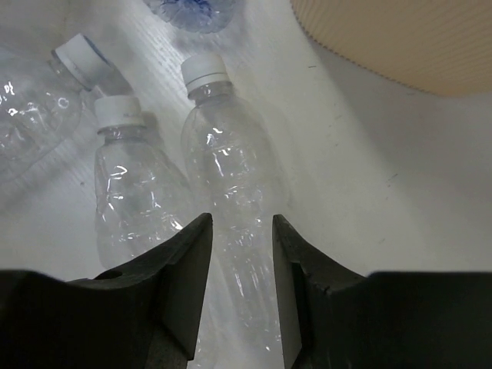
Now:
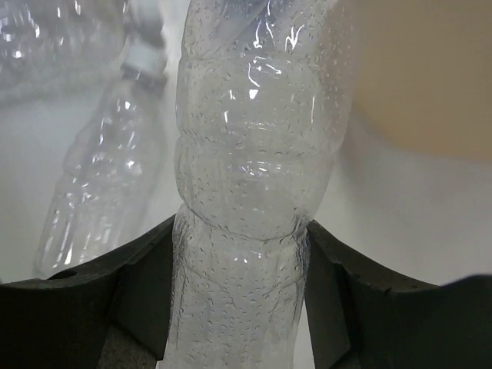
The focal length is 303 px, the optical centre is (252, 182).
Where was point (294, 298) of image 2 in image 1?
moved
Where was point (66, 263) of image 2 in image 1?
hidden
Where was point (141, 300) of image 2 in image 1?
on the gripper
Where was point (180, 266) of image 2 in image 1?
moved
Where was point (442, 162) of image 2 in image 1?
out of view
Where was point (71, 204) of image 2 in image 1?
hidden
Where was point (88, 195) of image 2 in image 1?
hidden
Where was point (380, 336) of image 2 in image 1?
on the gripper
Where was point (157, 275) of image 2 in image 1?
on the gripper
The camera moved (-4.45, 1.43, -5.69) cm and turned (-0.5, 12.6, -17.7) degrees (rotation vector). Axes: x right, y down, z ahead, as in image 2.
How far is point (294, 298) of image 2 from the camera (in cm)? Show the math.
Match in image 1: it moved, so can't triangulate
Estimated depth ≈ 12.4 cm
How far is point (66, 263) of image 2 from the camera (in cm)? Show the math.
Match in image 1: hidden, so can't triangulate
Estimated depth ≈ 27.8 cm
